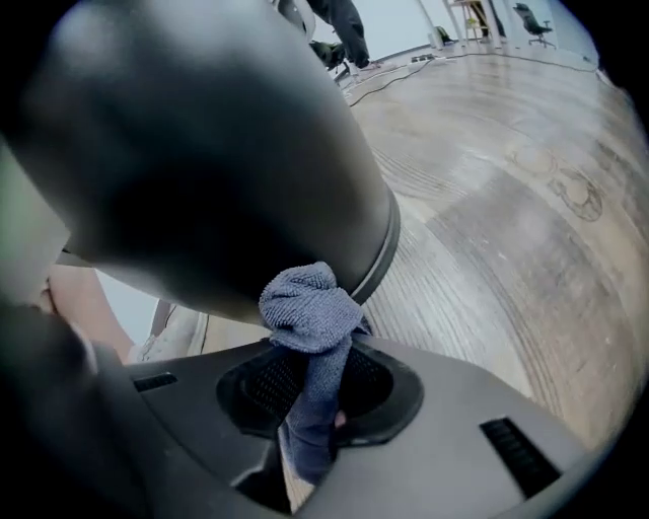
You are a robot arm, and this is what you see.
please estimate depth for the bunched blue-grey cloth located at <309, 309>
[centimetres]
about 7.6 cm
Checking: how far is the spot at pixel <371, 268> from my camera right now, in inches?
about 4.3 in
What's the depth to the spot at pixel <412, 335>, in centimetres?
about 8.4 cm
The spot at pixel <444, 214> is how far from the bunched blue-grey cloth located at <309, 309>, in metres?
about 0.124 m
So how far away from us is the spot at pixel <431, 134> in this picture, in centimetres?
about 14.6 cm
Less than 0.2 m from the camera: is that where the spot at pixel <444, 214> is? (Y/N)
Y
